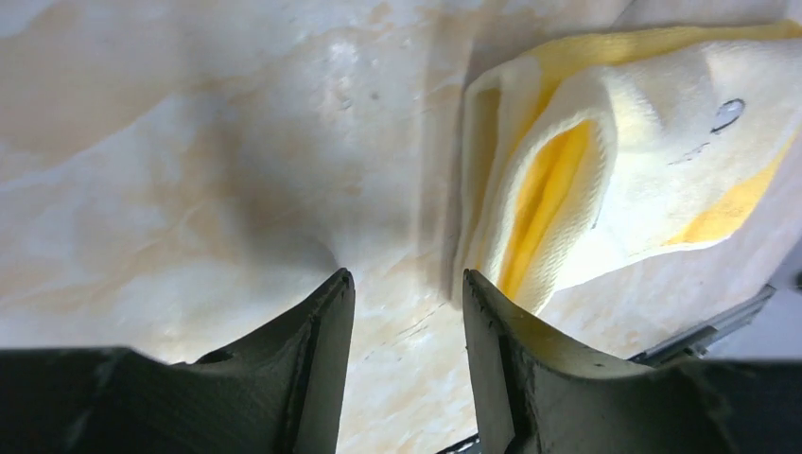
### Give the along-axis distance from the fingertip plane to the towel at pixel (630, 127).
37 mm

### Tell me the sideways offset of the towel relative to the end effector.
78 mm to the right

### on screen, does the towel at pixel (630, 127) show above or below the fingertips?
above

